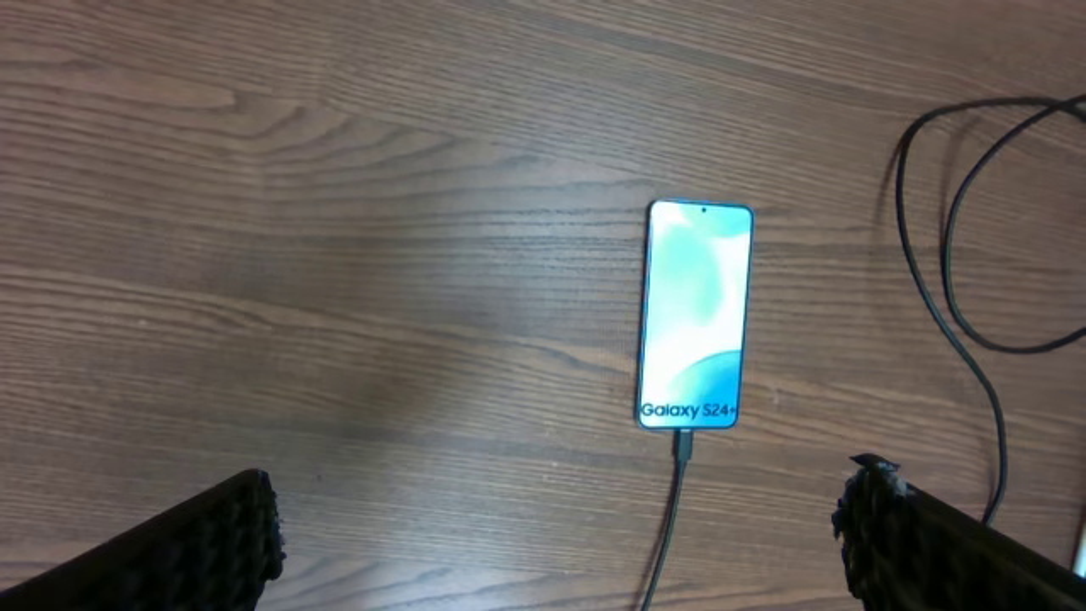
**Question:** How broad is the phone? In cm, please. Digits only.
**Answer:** 7.4

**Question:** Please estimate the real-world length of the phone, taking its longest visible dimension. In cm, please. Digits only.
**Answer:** 15.6

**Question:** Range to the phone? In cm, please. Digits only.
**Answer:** 38.1

